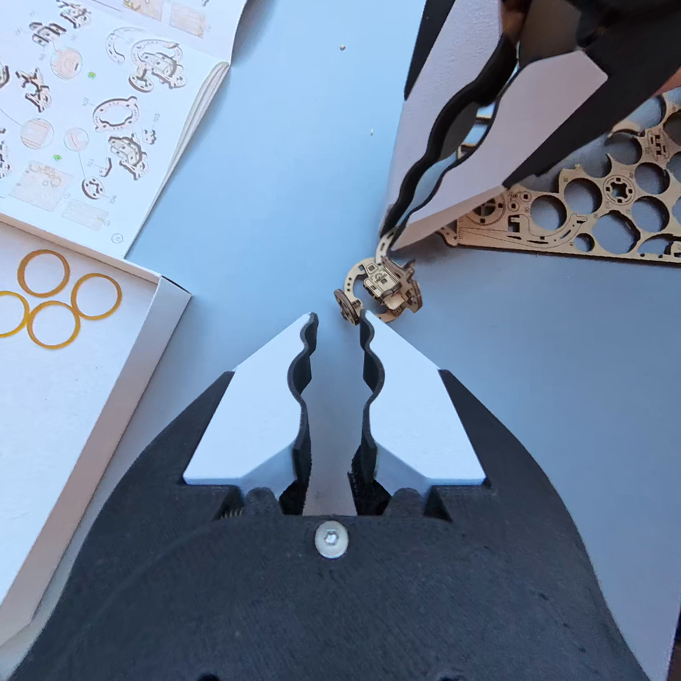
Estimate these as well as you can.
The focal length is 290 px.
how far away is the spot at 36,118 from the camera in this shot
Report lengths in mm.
177

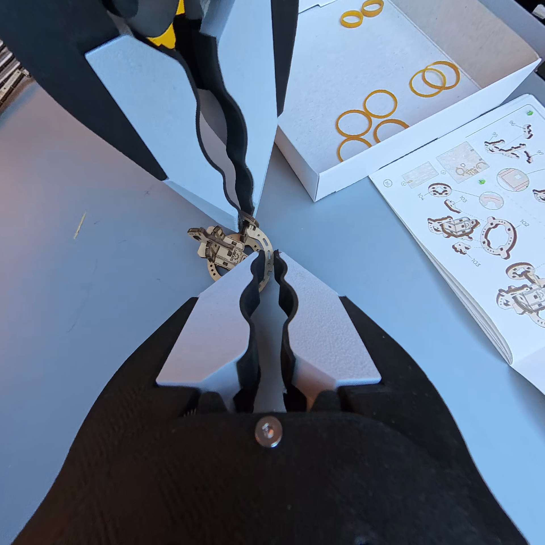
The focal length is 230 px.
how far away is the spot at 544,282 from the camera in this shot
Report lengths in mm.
140

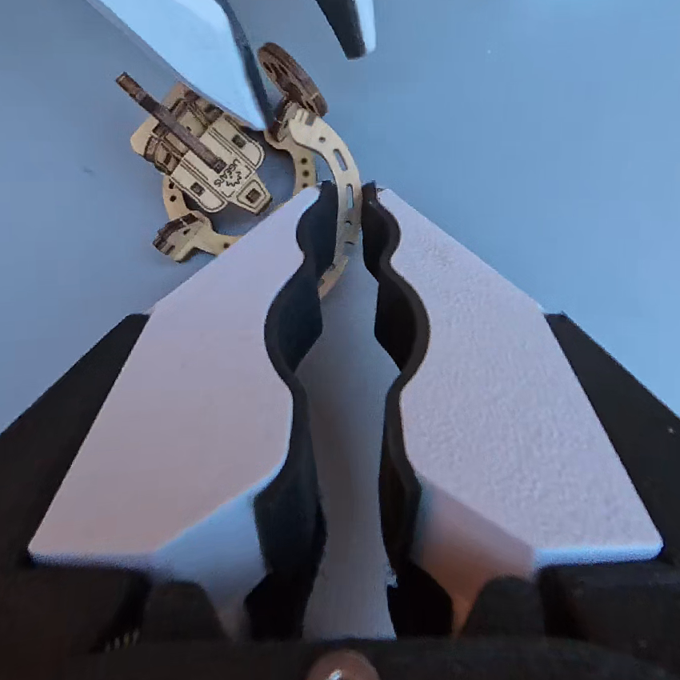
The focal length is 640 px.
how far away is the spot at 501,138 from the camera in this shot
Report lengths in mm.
164

